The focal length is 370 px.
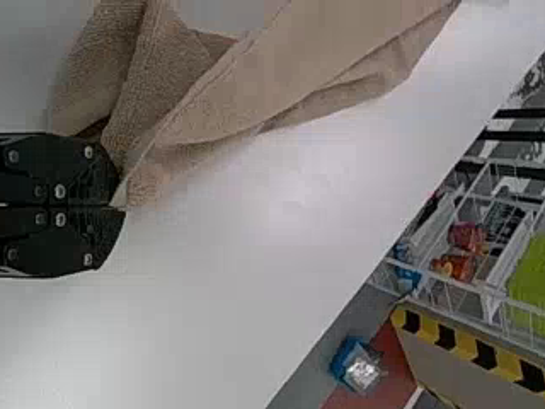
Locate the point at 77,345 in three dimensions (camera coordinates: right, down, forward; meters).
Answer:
(-0.142, 0.102, 0.259)

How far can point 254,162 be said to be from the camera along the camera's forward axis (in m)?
0.335

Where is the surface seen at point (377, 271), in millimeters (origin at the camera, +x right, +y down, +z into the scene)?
(523, 338, 1896)

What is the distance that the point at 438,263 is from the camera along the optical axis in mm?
1544

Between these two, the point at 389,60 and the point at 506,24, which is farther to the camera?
the point at 506,24

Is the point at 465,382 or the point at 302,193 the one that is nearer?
the point at 302,193

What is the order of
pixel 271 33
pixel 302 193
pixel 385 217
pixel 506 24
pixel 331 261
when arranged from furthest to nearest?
pixel 506 24 > pixel 385 217 > pixel 331 261 > pixel 302 193 > pixel 271 33

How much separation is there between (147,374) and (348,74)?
339 millimetres

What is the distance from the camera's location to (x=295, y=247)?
15.30 inches

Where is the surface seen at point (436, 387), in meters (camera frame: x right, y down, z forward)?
(1.037, 1.160, 2.400)

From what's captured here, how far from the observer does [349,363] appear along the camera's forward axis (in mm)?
1878

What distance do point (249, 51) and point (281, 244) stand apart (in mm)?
183

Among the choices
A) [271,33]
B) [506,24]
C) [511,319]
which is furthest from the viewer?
[511,319]

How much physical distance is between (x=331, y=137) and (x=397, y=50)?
13.7cm

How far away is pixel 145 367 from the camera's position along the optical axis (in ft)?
0.977

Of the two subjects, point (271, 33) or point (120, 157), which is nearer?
point (120, 157)

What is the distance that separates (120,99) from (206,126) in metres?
0.067

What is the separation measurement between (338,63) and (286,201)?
0.468 feet

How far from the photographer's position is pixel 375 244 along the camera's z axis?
479 mm

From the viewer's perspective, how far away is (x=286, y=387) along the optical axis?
1.716 metres

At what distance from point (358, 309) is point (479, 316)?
60.0 centimetres

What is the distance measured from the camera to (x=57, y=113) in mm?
223

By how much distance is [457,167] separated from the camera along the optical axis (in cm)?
220.5
